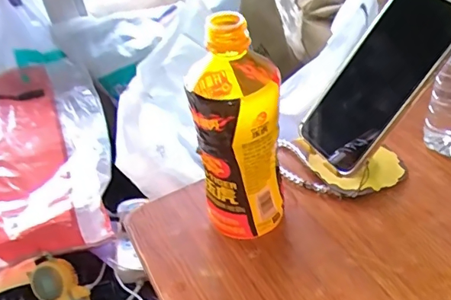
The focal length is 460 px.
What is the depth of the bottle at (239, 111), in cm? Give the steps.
Edge pixels: (231, 10), (237, 238)
Real span ~ 18.7 cm
Apparent span = sqrt((237 - 231)**2 + (238 - 10)**2) = 228 px
Distance from the camera = focal length * real span / apparent span = 460 * 18.7 / 228 = 37.7 cm
